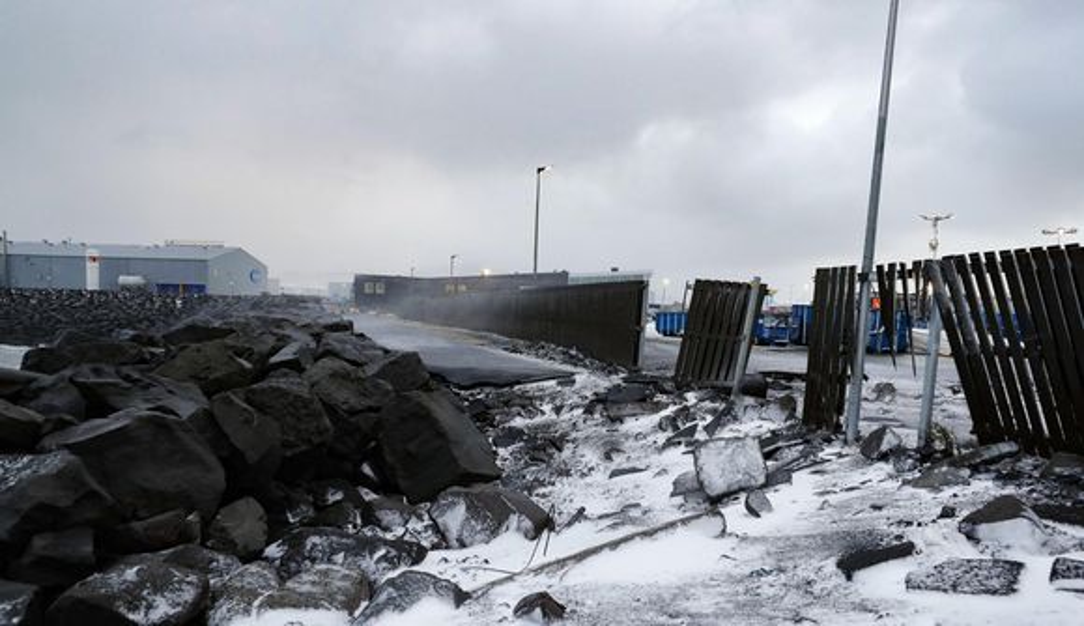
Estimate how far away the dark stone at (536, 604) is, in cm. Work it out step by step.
Opposite edges: (516, 603), (566, 611)
Actual size: about 28.1 cm
Apparent size = sqrt((566 - 516)^2 + (611 - 603)^2) = 51 px
Focal length: about 680 px
Depth = focal length * actual size / apparent size = 680 * 28.1 / 51 = 374.7 cm
